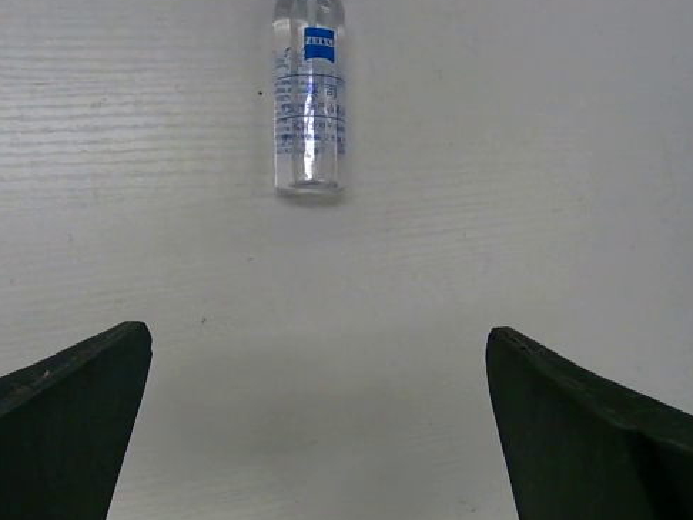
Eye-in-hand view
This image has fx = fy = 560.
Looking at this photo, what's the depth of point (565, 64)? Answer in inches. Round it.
12 inches

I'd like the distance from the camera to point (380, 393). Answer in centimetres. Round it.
28 centimetres

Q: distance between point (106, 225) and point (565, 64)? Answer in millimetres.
247 millimetres

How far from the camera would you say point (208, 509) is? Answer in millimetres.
259 millimetres

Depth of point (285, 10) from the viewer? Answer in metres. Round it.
0.24 metres

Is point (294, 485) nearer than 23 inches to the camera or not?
yes

